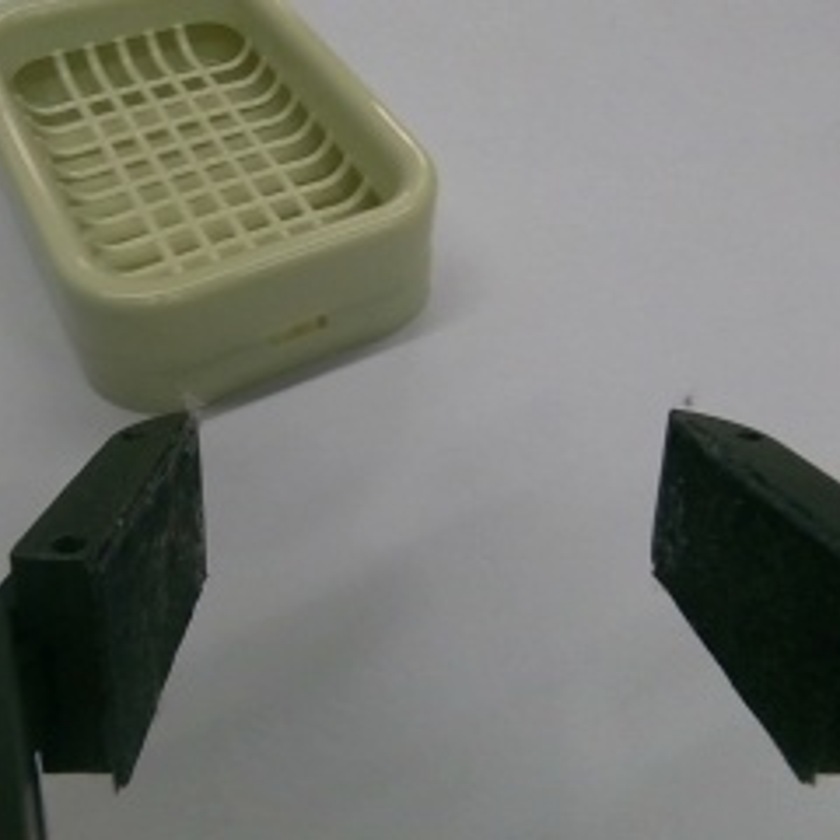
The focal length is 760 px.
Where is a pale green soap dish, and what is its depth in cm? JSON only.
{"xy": [218, 176], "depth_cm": 19.4}
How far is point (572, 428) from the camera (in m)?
0.169
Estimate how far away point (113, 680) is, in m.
0.071
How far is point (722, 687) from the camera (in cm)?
13.7
